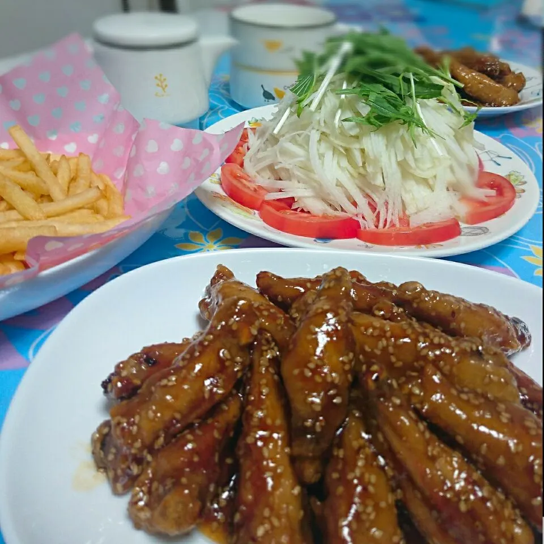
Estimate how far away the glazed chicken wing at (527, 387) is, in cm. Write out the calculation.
Edges: (510, 362), (541, 420)
Actual span ≈ 2.5 cm
Span in pixels = √((541 − 510)² + (420 − 362)²) = 66 px
Focal length ≈ 570 px
Distance = focal length × actual span / span in pixels = 570 × 2.5 / 66 = 21.6 cm
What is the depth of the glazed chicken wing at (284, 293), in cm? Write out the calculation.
Edges: (256, 277), (319, 284)
Actual span ≈ 3.3 cm
Span in pixels = √((319 − 256)² + (284 − 277)²) = 63 px
Distance = focal length × actual span / span in pixels = 570 × 3.3 / 63 = 29.9 cm
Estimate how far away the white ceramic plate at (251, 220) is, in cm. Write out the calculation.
Edges: (216, 170), (537, 209)
Actual span ≈ 20.3 cm
Span in pixels = √((537 − 216)² + (209 − 170)²) = 323 px
Distance = focal length × actual span / span in pixels = 570 × 20.3 / 323 = 35.8 cm
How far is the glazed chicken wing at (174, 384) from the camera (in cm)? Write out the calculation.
Edges: (98, 468), (256, 315)
Actual span ≈ 9.0 cm
Span in pixels = √((256 − 98)² + (468 − 315)²) = 220 px
Distance = focal length × actual span / span in pixels = 570 × 9.0 / 220 = 23.3 cm
